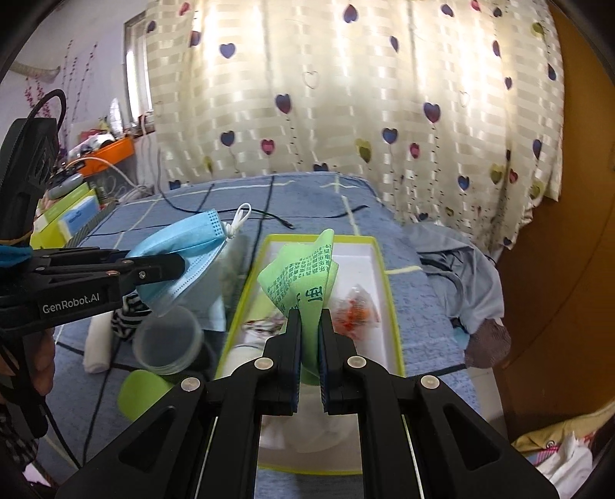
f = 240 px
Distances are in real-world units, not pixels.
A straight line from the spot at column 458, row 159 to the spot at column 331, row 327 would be 72.2 centimetres long.
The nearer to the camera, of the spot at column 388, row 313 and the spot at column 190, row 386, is the spot at column 190, row 386.
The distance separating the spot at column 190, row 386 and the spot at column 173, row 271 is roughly 10.6 centimetres.
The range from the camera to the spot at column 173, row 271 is 14.7 centimetres.
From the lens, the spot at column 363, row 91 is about 50.8 centimetres away.
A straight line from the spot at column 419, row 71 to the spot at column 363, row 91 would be 20.2 centimetres long.
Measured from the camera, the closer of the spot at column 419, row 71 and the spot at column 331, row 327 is the spot at column 331, row 327.
